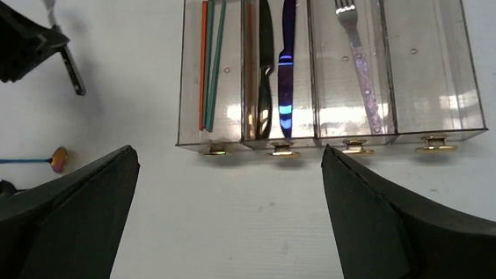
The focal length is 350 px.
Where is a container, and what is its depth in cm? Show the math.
Location: (423, 50)
Edges: (387, 39), (467, 30)
Span in pixels = sqrt((467 - 387)^2 + (39 - 30)^2) = 81 px
Real span: about 8.6 cm
Distance = focal length * real span / span in pixels = 350 * 8.6 / 81 = 37.2 cm
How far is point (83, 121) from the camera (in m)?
0.52
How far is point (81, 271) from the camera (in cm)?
9.9
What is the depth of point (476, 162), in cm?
37.0
